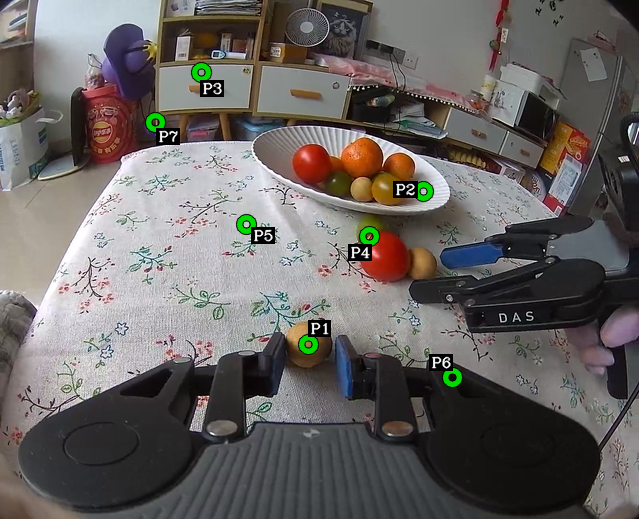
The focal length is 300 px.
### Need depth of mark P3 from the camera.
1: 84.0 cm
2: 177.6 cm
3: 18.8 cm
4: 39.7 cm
1

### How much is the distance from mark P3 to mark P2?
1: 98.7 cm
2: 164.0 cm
1

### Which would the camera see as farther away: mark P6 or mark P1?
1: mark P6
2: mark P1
2

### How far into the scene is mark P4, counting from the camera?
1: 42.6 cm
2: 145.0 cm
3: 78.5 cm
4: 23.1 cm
4

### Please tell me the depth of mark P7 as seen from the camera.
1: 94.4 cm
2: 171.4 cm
1

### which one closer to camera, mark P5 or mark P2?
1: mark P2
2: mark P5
2

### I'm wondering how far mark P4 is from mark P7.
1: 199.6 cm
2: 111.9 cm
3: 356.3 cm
2

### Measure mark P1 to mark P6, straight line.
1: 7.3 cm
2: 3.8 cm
1

